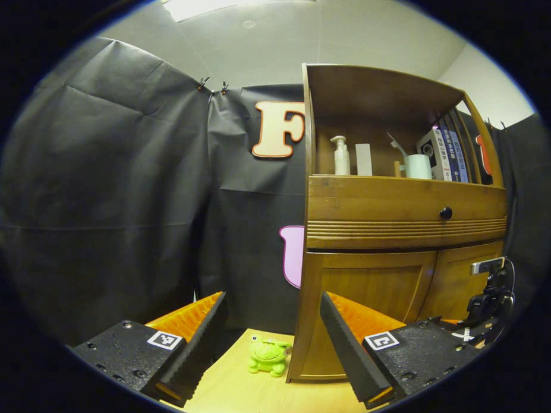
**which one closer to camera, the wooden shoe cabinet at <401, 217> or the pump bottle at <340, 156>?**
the wooden shoe cabinet

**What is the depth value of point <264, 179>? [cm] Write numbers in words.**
seventy-seven centimetres

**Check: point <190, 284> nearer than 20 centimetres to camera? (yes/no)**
no

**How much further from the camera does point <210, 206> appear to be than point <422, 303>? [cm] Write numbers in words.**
forty-three centimetres

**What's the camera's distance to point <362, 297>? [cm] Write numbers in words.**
thirty-two centimetres

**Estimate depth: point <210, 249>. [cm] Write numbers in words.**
sixty-eight centimetres

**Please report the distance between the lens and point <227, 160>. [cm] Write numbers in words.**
seventy-eight centimetres

